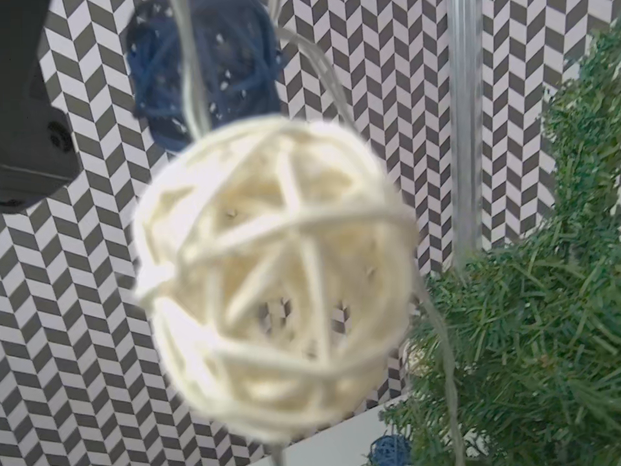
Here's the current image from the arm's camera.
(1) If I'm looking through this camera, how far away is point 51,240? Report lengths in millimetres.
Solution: Roughly 455 mm.
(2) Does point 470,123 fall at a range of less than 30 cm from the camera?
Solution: No.
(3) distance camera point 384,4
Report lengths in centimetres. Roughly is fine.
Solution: Roughly 66 cm.
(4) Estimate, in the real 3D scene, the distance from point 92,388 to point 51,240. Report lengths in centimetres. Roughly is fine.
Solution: Roughly 19 cm.
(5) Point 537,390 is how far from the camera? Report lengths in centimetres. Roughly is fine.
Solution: Roughly 26 cm.
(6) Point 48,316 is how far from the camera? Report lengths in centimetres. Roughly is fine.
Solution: Roughly 46 cm.
